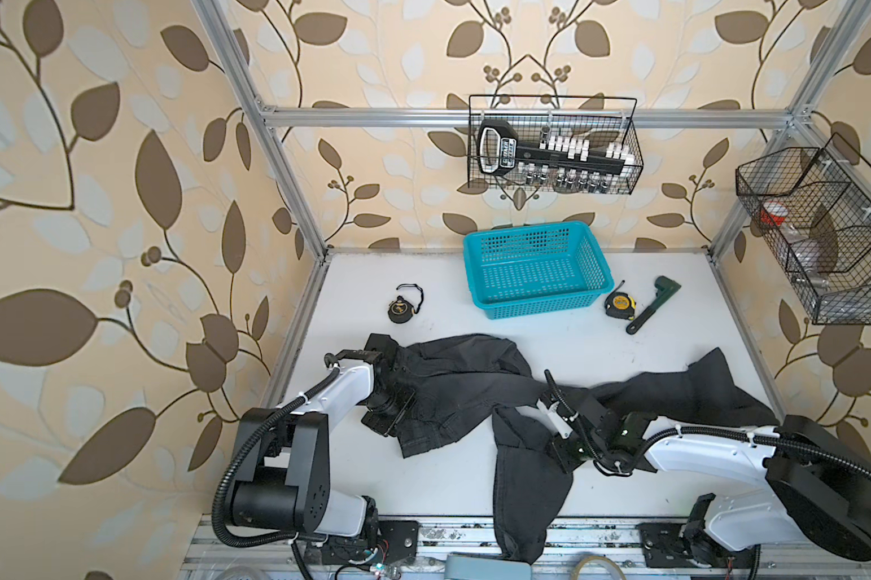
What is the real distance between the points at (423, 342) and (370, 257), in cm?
35.3
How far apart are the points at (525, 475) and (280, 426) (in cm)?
49.2
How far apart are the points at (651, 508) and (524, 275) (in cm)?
63.5
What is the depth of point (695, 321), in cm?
107.0
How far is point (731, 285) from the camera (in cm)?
121.5
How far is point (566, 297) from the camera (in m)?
1.027
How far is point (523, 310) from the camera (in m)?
1.039
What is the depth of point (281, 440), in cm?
48.5
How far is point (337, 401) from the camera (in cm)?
55.5
